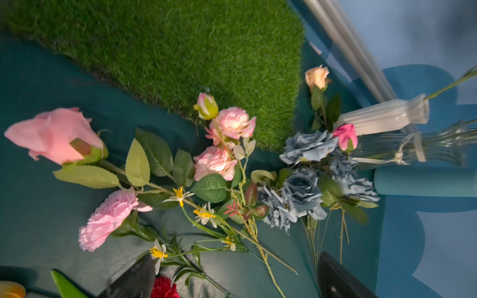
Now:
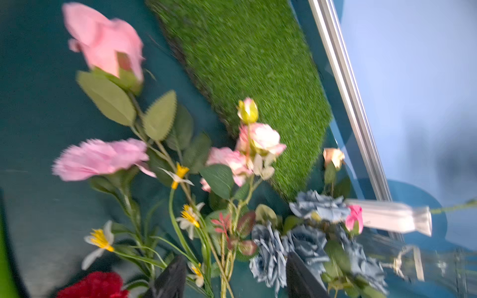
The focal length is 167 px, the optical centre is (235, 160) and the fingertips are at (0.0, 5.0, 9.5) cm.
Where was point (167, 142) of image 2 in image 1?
[155, 172]
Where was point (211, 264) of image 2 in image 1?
[239, 231]
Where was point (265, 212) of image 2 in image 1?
[260, 174]
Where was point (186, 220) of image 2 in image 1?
[204, 217]
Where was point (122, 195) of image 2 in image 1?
[137, 232]
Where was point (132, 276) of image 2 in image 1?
[175, 270]
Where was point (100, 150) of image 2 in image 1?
[102, 221]
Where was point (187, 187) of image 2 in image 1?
[189, 199]
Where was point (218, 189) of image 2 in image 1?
[214, 198]
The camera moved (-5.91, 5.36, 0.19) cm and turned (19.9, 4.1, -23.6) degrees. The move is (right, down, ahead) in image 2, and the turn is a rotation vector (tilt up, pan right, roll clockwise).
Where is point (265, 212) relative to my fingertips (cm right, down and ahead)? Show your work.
Match in image 1: (260, 174)
Lens distortion: small
With the camera's turn undone = (260, 174) rotated by (-19.9, -4.1, 23.6) degrees = (229, 242)
Shift in x = 229 - 265 = -36 px
Pixels from centre = 229 - 235 = -6 px
Depth = (focal length · move right - pixels from centre · move ahead) / shift = (167 · (-5.91) - (-6) · 0.19) / (-36) = (-986.97 - (-1.14)) / (-36) = -985.83 / (-36) = 27.4 cm
Right of the camera ≈ 5.0 cm
Down from the camera ≈ 8.0 cm
From the fingertips = (right, down, depth) - fingertips = (5.0, 8.0, 27.4) - (0.0, 5.0, 9.5) = (5.0, 3.0, 17.9) cm
If I closed now, would that point be between the fingertips? no
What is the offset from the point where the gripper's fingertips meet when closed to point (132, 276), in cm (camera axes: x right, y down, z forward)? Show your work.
Match in image 1: (175, 270)
Lens distortion: small, but non-square pixels can throw off triangulation
Estimated depth ≈ 17.8 cm
Right of the camera ≈ -11.0 cm
Down from the camera ≈ 11.5 cm
From the fingertips = (right, down, depth) - fingertips = (-11.0, 11.5, 17.8) - (0.0, 5.0, 9.5) = (-11.0, 6.5, 8.3) cm
If I closed now, would that point be between the fingertips? no
